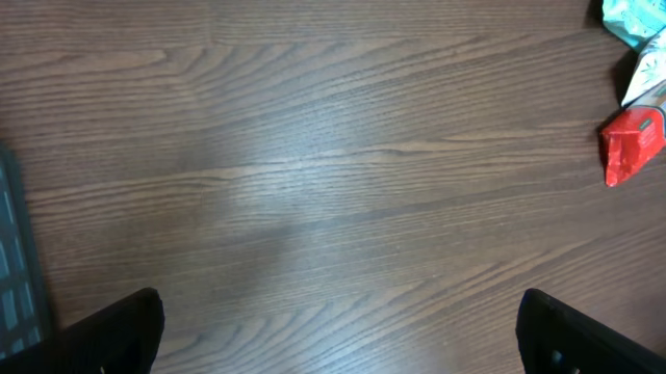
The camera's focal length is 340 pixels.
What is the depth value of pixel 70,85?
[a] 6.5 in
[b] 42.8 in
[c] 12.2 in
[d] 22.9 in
c

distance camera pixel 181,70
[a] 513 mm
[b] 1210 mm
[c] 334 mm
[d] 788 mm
c

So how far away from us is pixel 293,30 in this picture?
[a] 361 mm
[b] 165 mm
a

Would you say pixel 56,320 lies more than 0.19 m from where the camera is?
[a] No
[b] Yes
b

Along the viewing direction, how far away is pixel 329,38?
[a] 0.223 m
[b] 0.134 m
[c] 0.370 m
c

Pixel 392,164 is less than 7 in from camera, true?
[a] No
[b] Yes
a

